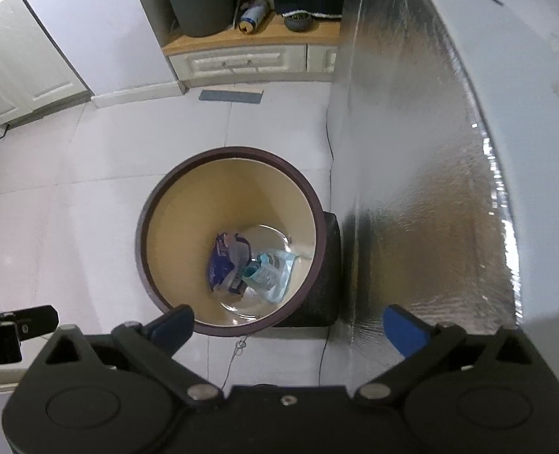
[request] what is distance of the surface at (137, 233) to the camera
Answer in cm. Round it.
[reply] Maybe 36 cm.
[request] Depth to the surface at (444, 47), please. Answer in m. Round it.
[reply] 0.14 m or so.
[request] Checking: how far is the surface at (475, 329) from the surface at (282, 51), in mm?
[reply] About 1008 mm apart.
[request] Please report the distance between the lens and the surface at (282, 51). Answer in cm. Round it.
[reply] Close to 88 cm.
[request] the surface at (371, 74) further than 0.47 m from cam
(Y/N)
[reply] N.
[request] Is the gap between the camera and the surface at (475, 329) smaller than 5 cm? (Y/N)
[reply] N.
